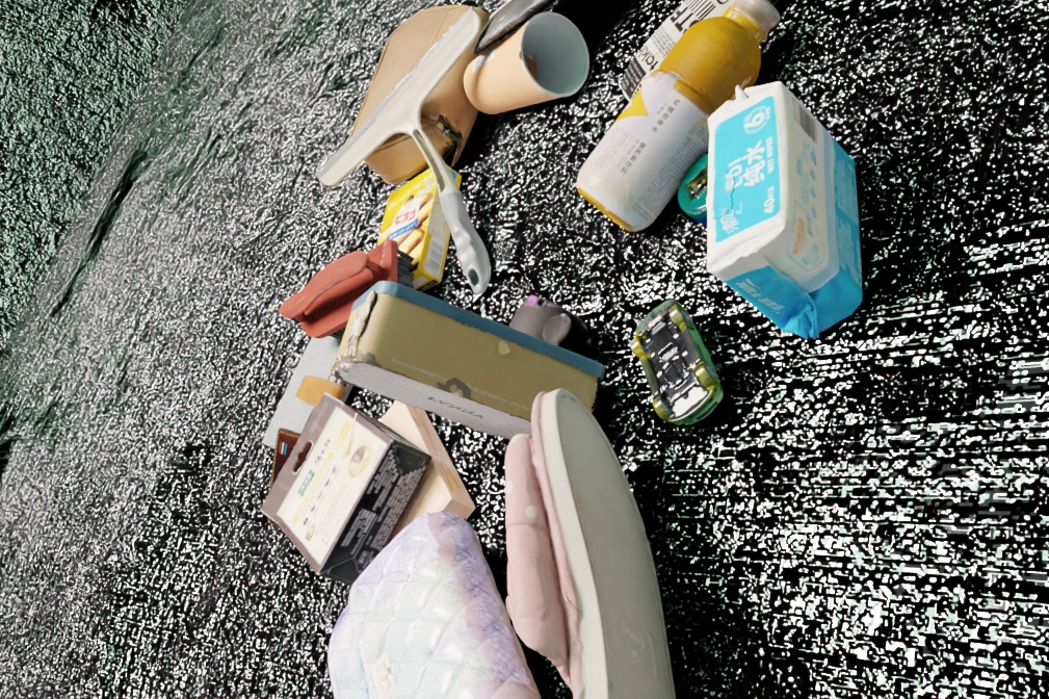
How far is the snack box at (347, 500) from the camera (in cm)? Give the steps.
Edge pixels: (392, 430), (313, 570)
True span ≈ 12.8 cm
Apparent span = √((392 - 313)² + (570 - 430)²) = 161 px
Focal length ≈ 950 px
Distance = focal length · true span / apparent span = 950 · 12.8 / 161 = 75.5 cm
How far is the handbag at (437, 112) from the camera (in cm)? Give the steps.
Edge pixels: (416, 12), (416, 174)
True span ≈ 17.5 cm
Apparent span = 174 - 12 = 162 px
Distance = focal length · true span / apparent span = 950 · 17.5 / 162 = 102.6 cm
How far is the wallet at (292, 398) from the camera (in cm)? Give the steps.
Edge pixels: (330, 335), (272, 448)
True span ≈ 12.8 cm
Apparent span = √((330 - 272)² + (448 - 335)²) = 127 px
Distance = focal length · true span / apparent span = 950 · 12.8 / 127 = 95.7 cm
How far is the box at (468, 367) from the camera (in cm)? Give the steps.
Edge pixels: (348, 321), (589, 409)
True span ≈ 17.3 cm
Apparent span = √((589 - 348)² + (409 - 321)²) = 257 px
Distance = focal length · true span / apparent span = 950 · 17.3 / 257 = 63.9 cm
